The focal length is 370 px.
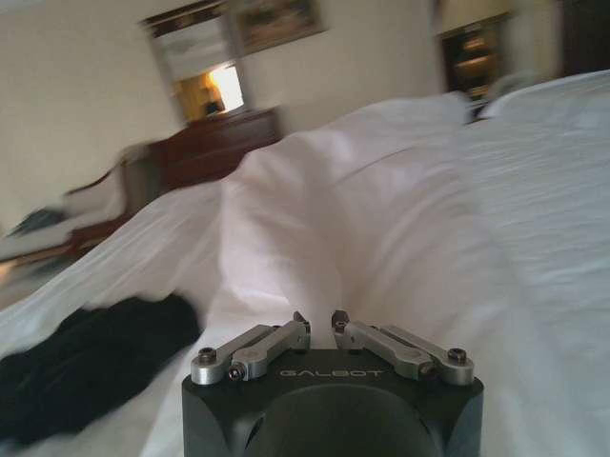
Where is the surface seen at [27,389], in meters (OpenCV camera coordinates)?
(-0.340, 0.196, 0.463)

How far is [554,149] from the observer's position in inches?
42.68

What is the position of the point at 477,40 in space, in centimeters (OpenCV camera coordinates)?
(103.7, -113.0, 216.2)

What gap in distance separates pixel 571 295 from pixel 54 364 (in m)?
0.675

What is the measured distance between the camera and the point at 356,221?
1.764 ft

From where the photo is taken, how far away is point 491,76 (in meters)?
2.211

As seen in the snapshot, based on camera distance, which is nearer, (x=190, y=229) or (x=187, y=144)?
(x=190, y=229)

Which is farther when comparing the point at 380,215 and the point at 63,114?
the point at 63,114

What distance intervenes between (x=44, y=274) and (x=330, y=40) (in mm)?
3367

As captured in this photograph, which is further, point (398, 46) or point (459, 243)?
point (398, 46)

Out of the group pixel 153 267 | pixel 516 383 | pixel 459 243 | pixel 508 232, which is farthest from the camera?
pixel 153 267

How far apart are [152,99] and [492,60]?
9.360ft

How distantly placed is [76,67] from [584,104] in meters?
3.858

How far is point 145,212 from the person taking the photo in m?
1.594

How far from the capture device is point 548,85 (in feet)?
4.985

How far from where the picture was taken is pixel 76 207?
3731mm

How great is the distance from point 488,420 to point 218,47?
3624 millimetres

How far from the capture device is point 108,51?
3344 mm

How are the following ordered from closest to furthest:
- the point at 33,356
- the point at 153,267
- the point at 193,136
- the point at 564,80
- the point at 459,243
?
the point at 459,243 < the point at 33,356 < the point at 153,267 < the point at 564,80 < the point at 193,136

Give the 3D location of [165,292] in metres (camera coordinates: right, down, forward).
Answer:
(-0.272, 0.121, 0.752)

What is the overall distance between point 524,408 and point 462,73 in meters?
2.421

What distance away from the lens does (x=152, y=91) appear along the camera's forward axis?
3.461 m

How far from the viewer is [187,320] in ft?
1.991
